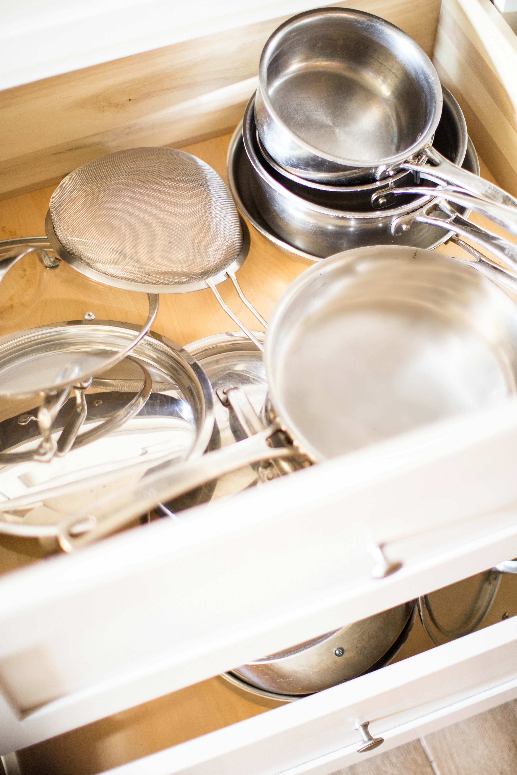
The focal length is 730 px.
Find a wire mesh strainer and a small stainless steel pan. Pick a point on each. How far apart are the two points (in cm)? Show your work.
Wire mesh strainer: at (150, 223), depth: about 62.2 cm
Small stainless steel pan: at (345, 96), depth: about 68.4 cm
Gap across the image: about 21.9 cm
Depth gap = 68.4 - 62.2 = 6.2 cm
Total distance = sqrt(gap across the image^2 + depth gap^2) = sqrt(21.9^2 + 6.2^2) = 22.8 cm
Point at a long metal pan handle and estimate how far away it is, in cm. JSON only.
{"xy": [164, 490], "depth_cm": 49.2}
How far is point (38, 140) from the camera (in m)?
0.642
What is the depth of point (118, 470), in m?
0.562
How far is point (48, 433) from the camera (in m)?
0.573
